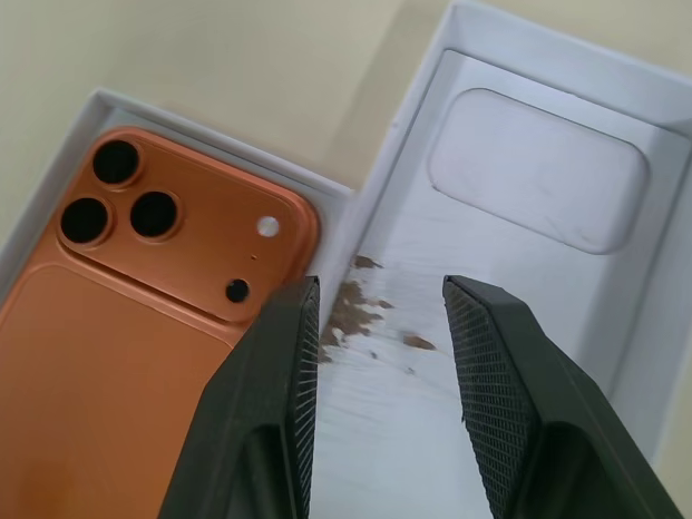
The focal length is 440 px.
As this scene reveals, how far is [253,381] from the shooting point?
6.4 centimetres

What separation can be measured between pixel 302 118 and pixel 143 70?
63 millimetres

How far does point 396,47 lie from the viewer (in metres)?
0.163

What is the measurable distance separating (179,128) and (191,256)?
2.03 inches

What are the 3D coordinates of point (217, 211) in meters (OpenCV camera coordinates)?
(-0.040, -0.015, 0.136)

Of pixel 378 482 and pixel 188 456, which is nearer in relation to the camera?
pixel 188 456

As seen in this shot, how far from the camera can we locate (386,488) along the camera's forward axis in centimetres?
13.4

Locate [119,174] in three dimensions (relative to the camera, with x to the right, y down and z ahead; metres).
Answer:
(-0.072, -0.027, 0.138)

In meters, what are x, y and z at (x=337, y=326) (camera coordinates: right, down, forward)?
(-0.003, 0.022, 0.147)

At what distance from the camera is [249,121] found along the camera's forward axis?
15.9 cm

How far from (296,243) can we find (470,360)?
0.066 m

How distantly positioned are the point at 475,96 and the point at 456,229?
5.1 cm

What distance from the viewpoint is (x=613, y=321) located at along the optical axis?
14.4 cm

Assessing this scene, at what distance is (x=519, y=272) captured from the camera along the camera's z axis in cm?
14.8

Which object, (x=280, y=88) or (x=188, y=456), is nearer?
(x=188, y=456)

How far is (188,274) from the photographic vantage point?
0.436 ft

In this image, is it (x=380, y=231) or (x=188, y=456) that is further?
(x=380, y=231)

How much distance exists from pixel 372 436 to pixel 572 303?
79 millimetres

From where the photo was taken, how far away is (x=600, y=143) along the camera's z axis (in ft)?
0.512

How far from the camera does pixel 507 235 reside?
151 mm

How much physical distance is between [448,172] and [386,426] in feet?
0.290
